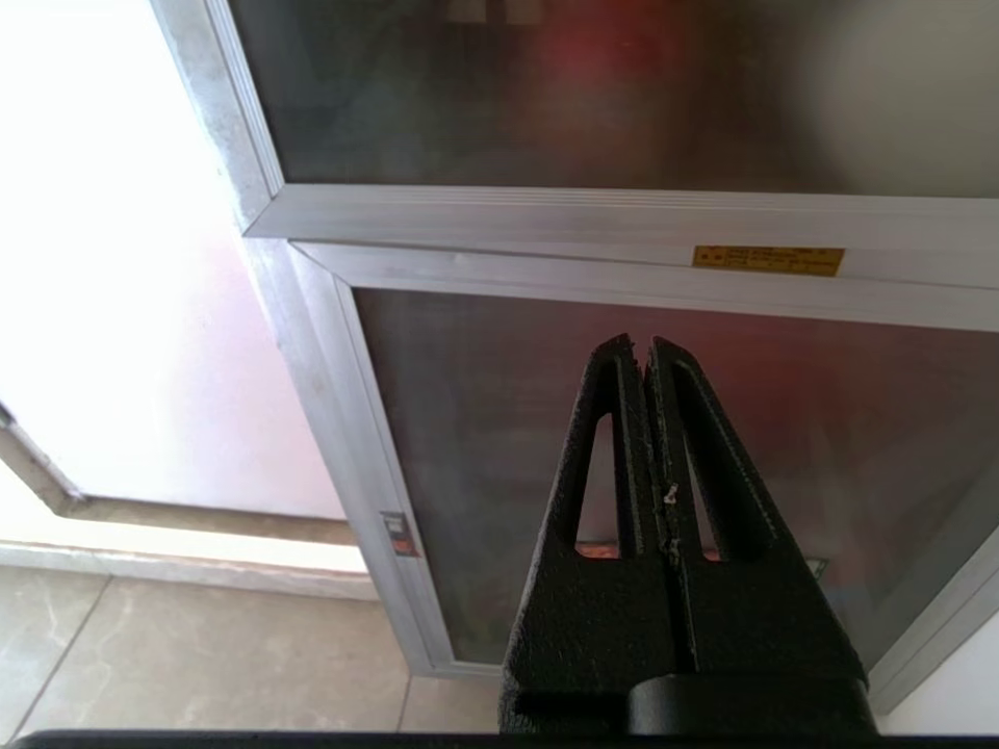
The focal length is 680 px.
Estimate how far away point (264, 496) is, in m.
1.073
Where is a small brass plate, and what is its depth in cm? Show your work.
Pixel: (768, 259)
Edge pixels: (692, 259), (841, 262)
Size in the image = √((841 − 692)² + (262 − 259)²) = 149 px
Physical size ≈ 8.9 cm
Depth = focal length × physical size ÷ size in the image = 680 × 8.9 ÷ 149 = 40.6 cm
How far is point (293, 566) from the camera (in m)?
1.172
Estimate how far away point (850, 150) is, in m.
0.361
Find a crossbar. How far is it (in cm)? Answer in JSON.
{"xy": [747, 224], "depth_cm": 39.4}
